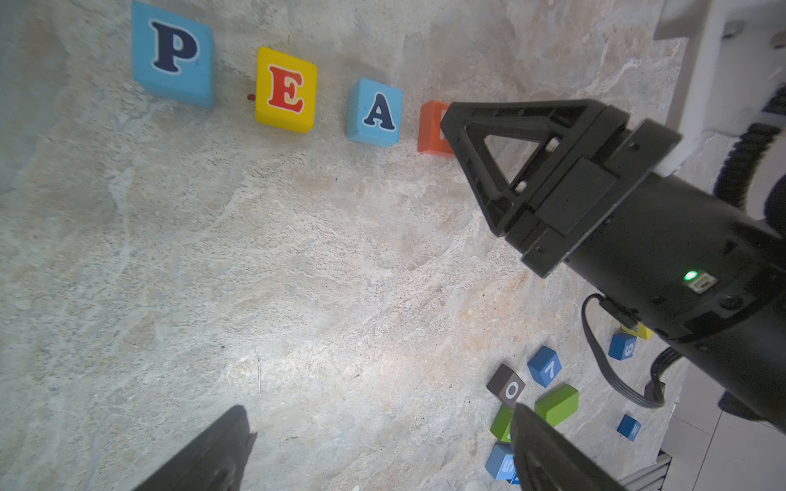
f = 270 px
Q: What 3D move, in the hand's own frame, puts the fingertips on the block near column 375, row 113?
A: 0.004 m left, 0.086 m up and 0.117 m forward
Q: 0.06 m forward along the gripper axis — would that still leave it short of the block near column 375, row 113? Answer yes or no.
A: Yes
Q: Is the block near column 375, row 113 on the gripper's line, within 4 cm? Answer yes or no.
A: No
